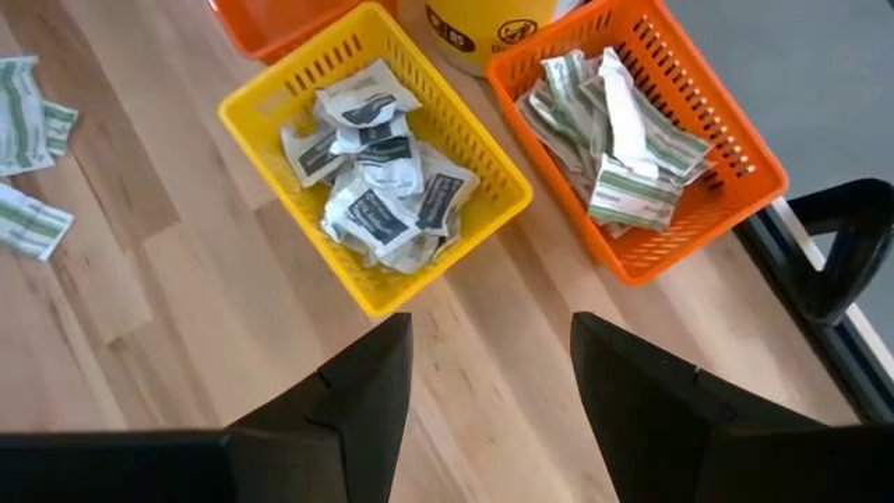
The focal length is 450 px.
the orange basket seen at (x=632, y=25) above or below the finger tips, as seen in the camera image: Above.
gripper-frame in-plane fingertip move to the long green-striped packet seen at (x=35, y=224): 0.290 meters left, 0.032 meters down.
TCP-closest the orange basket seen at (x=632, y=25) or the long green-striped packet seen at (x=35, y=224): The orange basket.
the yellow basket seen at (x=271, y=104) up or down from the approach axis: Up.
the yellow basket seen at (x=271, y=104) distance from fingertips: 0.229 meters.
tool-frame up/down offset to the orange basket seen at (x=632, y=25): 0.089 meters up.
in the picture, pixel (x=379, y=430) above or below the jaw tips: Below.
